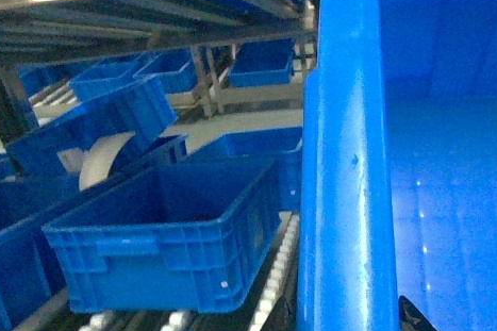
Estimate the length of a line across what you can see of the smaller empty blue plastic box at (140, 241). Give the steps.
Physical size: about 46.2 cm
Opposite edges: (52, 249), (276, 231)
Apparent size = sqrt((276 - 52)^2 + (249 - 231)^2) = 225 px
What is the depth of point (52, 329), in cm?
71.6
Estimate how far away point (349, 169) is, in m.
0.090
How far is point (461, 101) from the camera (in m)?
0.277
